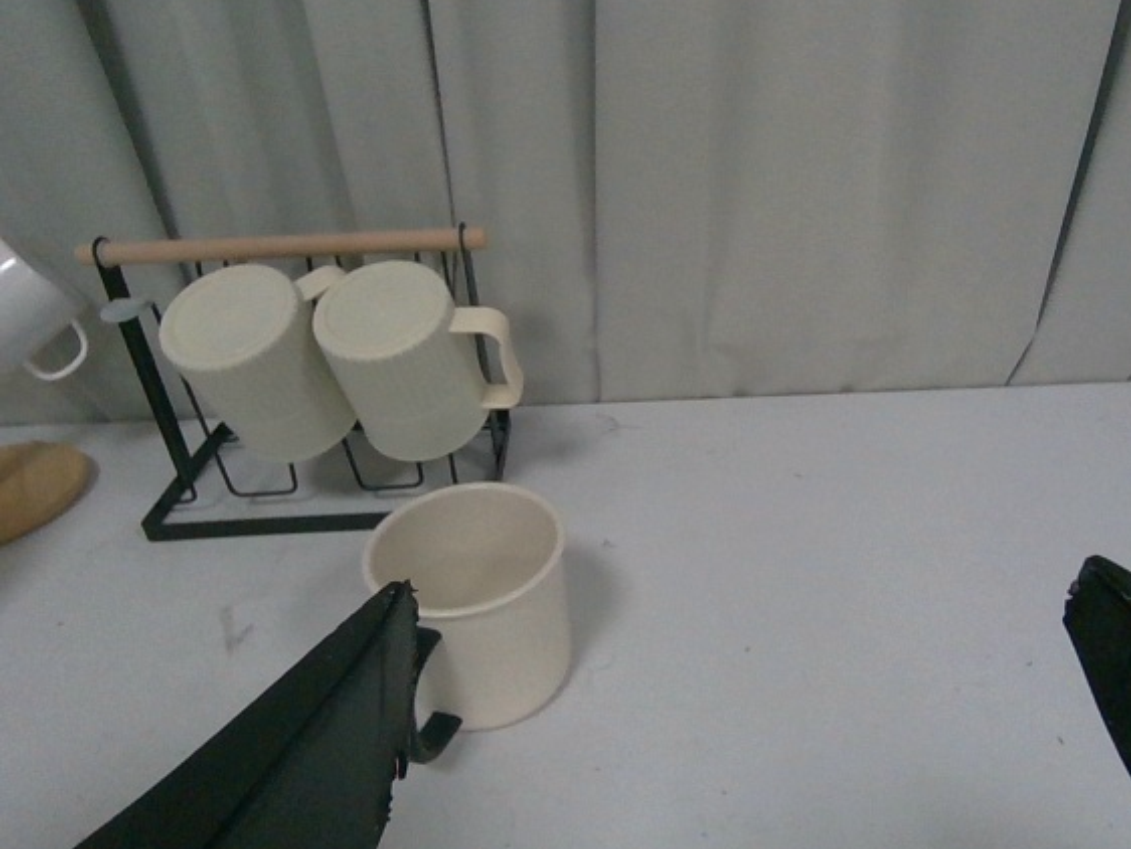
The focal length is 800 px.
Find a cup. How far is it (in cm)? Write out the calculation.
Pixel: (475, 548)
Endpoints: (439, 491), (528, 713)
Size in the image = √((528 - 439)² + (713 - 491)²) = 239 px
True size ≈ 11.9 cm
Distance from the camera = focal length · true size / size in the image = 800 · 11.9 / 239 = 39.8 cm
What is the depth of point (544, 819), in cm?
34.8
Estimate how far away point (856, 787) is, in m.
0.36
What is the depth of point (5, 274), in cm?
49.1
